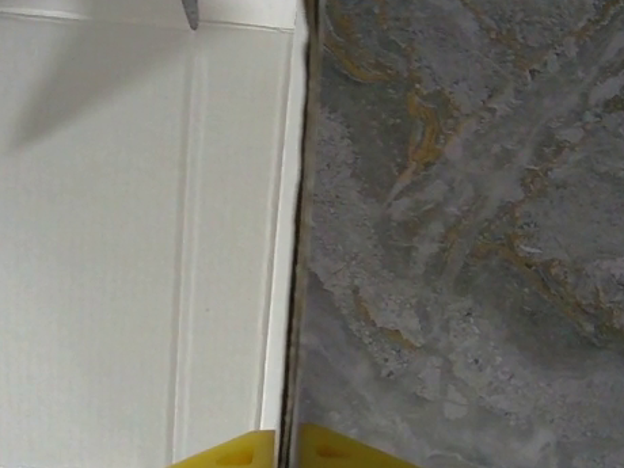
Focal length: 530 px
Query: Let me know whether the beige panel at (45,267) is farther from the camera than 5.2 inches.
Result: yes
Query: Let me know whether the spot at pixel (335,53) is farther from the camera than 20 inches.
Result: no
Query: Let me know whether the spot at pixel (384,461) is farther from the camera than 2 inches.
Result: yes
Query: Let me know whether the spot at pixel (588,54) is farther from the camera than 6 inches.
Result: yes
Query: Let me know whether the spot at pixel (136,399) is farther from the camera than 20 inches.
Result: no
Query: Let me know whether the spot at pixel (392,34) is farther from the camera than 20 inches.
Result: no
